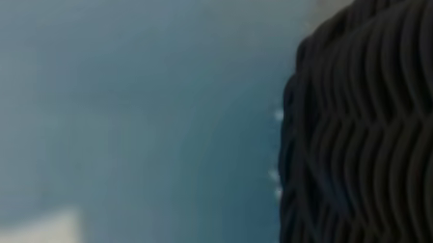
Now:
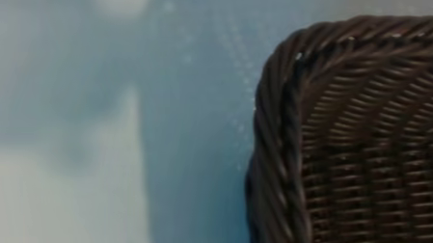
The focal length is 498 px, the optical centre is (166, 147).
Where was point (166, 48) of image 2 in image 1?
out of view
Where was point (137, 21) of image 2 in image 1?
out of view
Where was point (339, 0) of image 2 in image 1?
out of view
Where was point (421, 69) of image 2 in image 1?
out of view
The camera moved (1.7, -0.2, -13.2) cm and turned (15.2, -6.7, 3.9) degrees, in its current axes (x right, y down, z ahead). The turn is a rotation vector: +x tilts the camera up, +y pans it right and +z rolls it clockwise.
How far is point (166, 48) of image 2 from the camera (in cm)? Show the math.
Match in image 1: out of view, so can't triangulate
Estimated depth ≈ 28.9 cm
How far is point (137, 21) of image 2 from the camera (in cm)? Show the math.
Match in image 1: out of view, so can't triangulate
Estimated depth ≈ 28.6 cm
